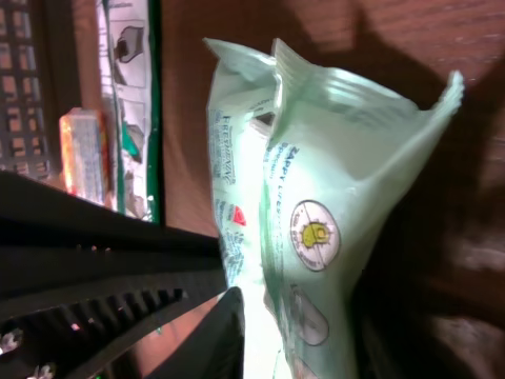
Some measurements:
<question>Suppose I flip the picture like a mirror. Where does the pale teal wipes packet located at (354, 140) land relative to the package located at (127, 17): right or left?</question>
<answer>left</answer>
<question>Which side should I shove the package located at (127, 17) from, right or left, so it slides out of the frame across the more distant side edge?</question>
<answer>left</answer>
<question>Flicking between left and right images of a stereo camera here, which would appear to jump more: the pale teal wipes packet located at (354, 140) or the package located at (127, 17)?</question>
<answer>the pale teal wipes packet</answer>
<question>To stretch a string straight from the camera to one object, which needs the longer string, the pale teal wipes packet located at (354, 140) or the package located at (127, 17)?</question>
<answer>the package</answer>
